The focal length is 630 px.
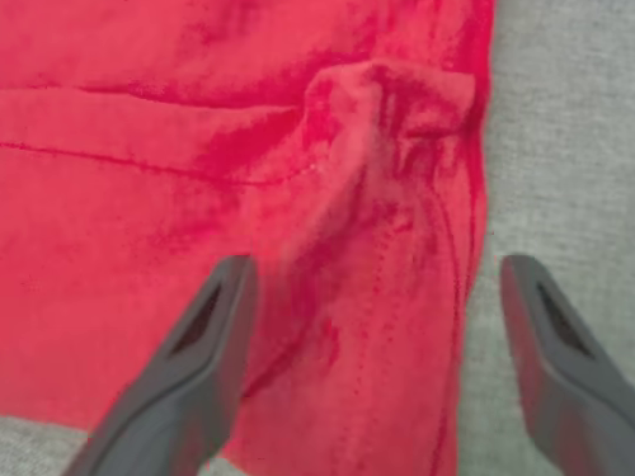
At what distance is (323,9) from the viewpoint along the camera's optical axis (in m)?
0.15

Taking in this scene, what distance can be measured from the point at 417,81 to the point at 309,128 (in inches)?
1.05

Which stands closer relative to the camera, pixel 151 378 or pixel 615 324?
pixel 151 378

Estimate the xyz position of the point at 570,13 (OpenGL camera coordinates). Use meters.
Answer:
(0.063, 0.056, -0.150)

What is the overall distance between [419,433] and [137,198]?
81mm

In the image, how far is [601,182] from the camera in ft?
0.45

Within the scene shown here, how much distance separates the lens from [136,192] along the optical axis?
14.6 cm

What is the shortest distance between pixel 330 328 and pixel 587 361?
0.197 ft

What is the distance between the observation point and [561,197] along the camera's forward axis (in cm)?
13.7

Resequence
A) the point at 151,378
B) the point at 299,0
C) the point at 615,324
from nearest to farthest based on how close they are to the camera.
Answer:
the point at 151,378, the point at 615,324, the point at 299,0

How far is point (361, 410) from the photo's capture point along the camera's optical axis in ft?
0.41

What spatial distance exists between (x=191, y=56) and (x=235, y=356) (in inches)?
3.36

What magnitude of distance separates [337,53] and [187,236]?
2.15 inches

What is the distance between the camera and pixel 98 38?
0.516 ft

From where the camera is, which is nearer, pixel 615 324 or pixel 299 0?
pixel 615 324

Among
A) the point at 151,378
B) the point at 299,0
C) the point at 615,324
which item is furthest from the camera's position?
the point at 299,0

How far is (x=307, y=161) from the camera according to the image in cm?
14.1

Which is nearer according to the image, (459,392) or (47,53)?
(459,392)

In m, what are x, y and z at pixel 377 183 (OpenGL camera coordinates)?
(0.013, 0.012, -0.133)

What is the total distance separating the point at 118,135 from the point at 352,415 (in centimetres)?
8.3

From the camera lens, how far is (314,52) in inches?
5.77

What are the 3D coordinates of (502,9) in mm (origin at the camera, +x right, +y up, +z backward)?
(46, 58, -153)

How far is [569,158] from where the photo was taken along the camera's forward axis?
139 millimetres
